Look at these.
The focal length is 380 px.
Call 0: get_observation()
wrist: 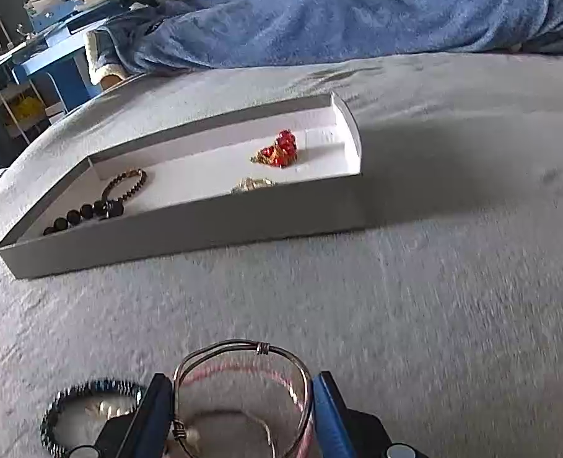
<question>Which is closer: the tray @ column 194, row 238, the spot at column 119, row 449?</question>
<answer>The spot at column 119, row 449.</answer>
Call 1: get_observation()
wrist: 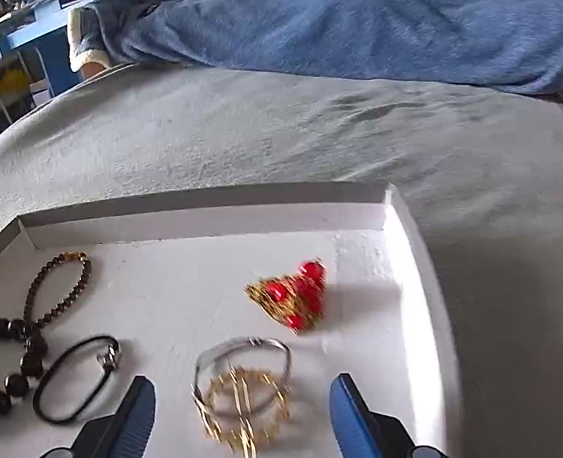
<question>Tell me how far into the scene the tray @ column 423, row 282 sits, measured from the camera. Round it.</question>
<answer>17 cm.</answer>
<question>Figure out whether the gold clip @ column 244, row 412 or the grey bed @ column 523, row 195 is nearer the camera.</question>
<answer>The gold clip.</answer>
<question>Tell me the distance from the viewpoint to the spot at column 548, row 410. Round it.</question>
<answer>13 cm.</answer>
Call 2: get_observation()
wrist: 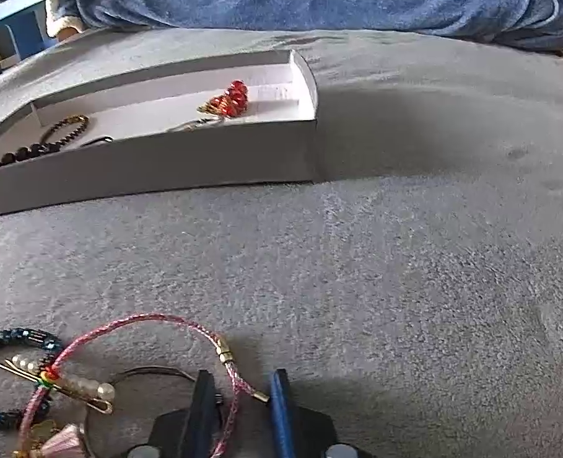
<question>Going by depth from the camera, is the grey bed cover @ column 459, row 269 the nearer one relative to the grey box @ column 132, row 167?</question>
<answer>Yes.</answer>
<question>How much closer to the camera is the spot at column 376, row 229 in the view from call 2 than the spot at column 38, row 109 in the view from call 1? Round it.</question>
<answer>43 cm.</answer>
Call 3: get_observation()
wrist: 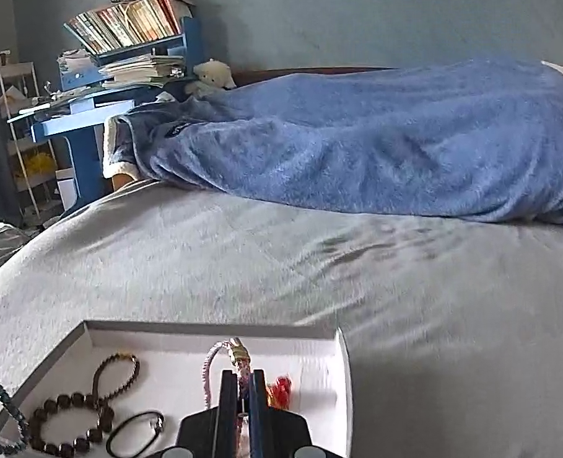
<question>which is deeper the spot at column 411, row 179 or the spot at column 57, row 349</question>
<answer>The spot at column 411, row 179.</answer>
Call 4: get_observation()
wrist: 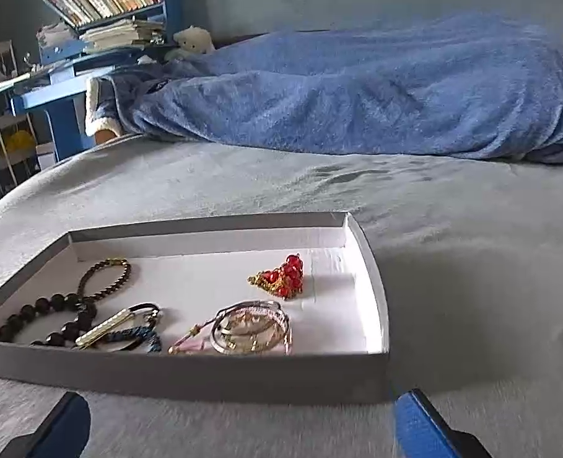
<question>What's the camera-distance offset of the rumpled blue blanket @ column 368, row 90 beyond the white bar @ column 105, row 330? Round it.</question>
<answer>61 cm.</answer>
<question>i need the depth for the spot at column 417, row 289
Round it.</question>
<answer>29 cm.</answer>
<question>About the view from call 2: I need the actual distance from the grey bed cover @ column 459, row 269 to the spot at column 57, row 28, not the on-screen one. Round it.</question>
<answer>113 cm.</answer>
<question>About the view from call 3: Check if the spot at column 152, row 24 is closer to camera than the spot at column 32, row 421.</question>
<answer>No.</answer>
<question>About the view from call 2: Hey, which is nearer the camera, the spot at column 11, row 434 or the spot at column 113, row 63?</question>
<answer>The spot at column 11, row 434.</answer>
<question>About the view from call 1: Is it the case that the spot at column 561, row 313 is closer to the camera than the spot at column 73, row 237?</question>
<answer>Yes.</answer>
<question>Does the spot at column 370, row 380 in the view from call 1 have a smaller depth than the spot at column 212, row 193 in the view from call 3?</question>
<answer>Yes.</answer>
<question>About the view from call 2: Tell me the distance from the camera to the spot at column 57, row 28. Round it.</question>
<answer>83 cm.</answer>
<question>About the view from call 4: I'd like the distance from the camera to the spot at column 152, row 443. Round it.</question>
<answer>16 cm.</answer>
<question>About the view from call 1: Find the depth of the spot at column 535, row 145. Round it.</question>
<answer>38 cm.</answer>
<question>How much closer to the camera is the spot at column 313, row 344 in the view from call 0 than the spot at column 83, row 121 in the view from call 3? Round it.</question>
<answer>128 cm.</answer>
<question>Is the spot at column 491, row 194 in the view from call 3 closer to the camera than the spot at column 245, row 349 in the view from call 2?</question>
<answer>No.</answer>
